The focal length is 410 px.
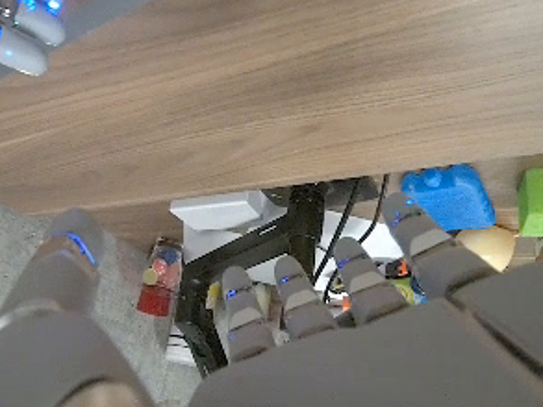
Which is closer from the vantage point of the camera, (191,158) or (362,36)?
(362,36)

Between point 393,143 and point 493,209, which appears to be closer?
point 393,143

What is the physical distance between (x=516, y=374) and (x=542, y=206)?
0.486 metres

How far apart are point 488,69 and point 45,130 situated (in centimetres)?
43.4

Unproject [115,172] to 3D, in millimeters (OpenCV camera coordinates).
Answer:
(-205, -36, 520)

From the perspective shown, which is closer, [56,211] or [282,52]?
[282,52]

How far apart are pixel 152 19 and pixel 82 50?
3.13 inches

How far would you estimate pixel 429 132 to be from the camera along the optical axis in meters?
0.374

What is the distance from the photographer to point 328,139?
0.401 m

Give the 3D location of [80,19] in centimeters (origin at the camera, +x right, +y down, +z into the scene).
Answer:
(-14.9, -13.1, 31.1)

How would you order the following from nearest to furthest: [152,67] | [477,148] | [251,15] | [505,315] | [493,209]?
[505,315] < [251,15] < [152,67] < [477,148] < [493,209]

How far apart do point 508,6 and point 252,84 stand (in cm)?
17.7

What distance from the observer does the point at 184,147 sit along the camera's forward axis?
44.4 cm

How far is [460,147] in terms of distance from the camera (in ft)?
1.267

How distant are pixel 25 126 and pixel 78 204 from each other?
193 mm

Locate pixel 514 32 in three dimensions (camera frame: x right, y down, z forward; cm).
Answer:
(15.1, -9.9, 28.3)

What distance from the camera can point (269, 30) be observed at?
0.991ft

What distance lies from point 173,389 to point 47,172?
2.306 ft

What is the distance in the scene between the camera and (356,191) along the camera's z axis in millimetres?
521

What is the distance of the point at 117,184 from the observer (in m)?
0.543

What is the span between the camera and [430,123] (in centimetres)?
36.3

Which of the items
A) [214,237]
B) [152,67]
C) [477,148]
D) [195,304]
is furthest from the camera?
[214,237]

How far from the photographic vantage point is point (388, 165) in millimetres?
425
